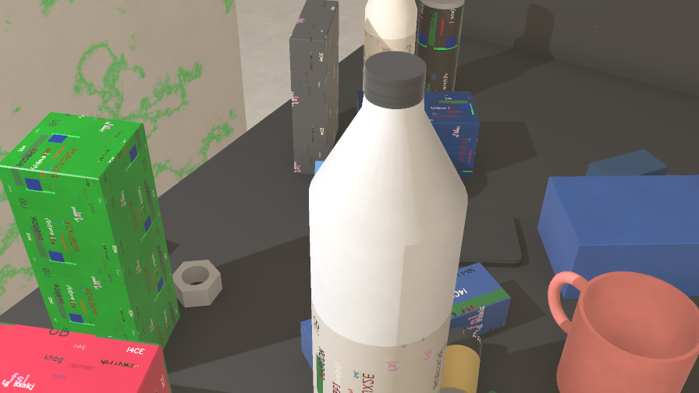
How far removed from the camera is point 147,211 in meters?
0.54

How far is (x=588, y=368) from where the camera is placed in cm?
52.9

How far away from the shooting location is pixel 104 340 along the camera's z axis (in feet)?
1.58

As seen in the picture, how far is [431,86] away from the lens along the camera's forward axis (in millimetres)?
913

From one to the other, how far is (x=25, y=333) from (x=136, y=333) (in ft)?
0.27

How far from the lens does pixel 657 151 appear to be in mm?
849

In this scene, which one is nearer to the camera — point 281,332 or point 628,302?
point 628,302

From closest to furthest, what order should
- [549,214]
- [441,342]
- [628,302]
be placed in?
[441,342] < [628,302] < [549,214]

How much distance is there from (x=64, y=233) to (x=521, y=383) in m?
0.37

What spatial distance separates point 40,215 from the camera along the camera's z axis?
1.597 feet

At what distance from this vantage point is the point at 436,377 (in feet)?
1.50

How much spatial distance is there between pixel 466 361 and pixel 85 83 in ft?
2.54

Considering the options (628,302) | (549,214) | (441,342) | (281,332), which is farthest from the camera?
(549,214)

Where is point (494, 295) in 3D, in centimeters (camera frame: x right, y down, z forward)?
(12.3, 8.4, 60.9)

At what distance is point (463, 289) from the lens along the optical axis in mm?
614

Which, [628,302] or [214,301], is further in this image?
[214,301]

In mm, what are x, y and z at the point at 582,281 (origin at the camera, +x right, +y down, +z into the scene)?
(184, 67, 568)

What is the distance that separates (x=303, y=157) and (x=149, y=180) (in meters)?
0.28

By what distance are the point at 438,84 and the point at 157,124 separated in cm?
56.2

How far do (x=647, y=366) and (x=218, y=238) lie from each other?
0.41m

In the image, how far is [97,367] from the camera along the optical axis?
1.526ft

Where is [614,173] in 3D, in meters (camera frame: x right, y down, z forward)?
(0.265, -0.023, 0.719)
